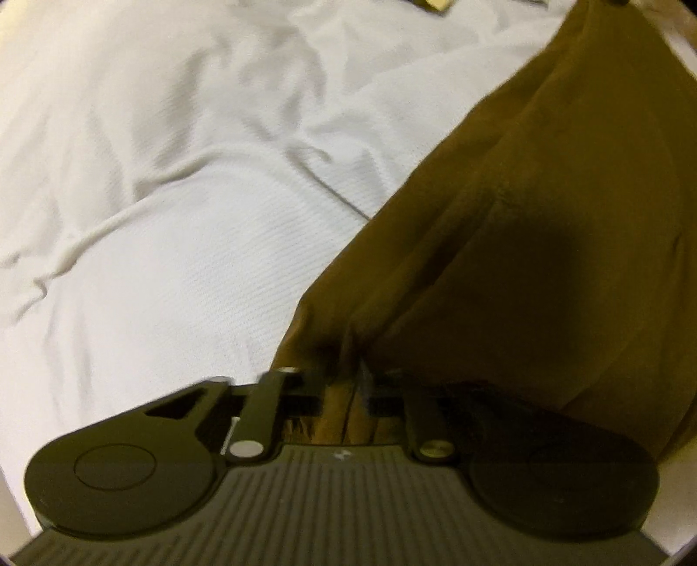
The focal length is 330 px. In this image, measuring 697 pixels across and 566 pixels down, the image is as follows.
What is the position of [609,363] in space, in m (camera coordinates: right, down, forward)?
(0.138, 0.044, 0.121)

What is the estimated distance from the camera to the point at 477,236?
14.0cm

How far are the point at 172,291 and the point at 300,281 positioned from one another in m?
0.100

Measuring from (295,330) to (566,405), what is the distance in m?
0.152

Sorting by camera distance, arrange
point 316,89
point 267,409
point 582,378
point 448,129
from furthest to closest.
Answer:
point 316,89, point 448,129, point 582,378, point 267,409

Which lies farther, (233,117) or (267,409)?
(233,117)

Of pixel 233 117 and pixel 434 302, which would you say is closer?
pixel 434 302

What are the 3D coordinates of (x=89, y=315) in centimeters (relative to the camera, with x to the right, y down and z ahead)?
(-24.3, 3.5, 23.2)

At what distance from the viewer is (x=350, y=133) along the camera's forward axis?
0.629 feet

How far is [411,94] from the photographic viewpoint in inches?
7.01

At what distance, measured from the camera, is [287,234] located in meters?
0.192

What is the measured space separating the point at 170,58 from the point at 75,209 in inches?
6.39

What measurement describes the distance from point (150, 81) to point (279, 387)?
0.850ft

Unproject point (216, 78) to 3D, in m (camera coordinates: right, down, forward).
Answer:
(-0.099, -0.154, 0.198)

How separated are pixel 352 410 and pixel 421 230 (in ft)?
0.311

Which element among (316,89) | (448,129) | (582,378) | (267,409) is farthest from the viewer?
(316,89)

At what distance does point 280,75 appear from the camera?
0.658 ft

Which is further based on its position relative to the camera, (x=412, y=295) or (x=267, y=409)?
(x=412, y=295)

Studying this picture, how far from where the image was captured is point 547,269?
0.131 m

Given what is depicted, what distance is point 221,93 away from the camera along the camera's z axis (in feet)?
0.659

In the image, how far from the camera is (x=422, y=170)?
15.5 centimetres

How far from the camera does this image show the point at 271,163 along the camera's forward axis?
197mm

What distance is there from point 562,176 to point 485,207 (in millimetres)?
49
